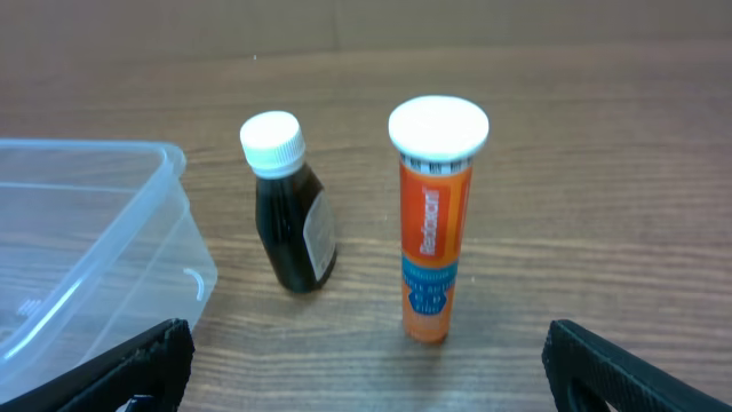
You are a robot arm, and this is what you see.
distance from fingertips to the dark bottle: 116 mm
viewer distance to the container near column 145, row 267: 184 mm
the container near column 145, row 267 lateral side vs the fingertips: Left
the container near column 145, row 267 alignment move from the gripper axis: Left 109 mm and down 34 mm
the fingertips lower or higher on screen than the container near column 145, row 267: Lower
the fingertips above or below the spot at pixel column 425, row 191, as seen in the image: Below
